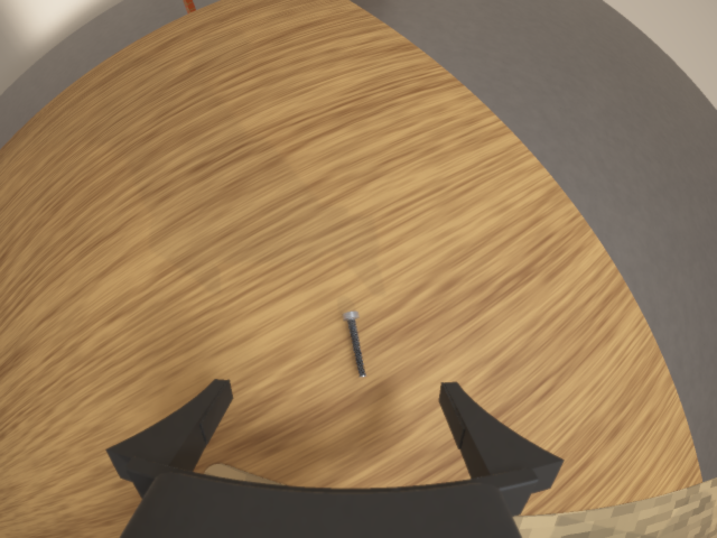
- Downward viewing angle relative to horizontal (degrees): 71
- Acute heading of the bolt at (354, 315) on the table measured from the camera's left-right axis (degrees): 79
